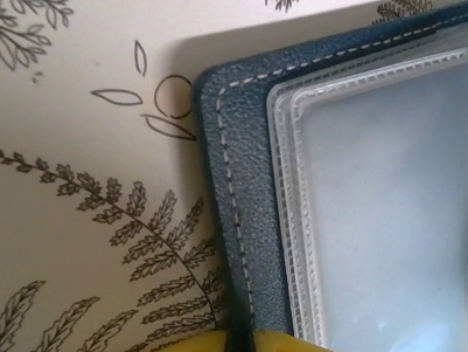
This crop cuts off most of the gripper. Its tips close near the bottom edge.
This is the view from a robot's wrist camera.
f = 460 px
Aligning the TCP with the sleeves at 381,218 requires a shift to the right.
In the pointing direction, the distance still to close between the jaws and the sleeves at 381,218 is 1.1 centimeters.
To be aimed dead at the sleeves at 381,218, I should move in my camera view up.
